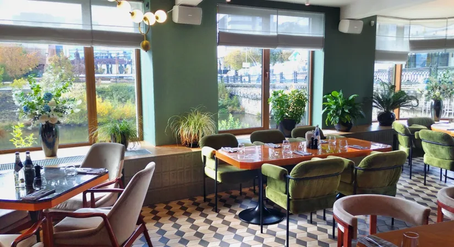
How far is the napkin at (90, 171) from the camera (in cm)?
331.6
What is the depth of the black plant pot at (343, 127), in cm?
646.5
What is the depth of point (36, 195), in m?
2.611
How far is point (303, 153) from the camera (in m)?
4.055
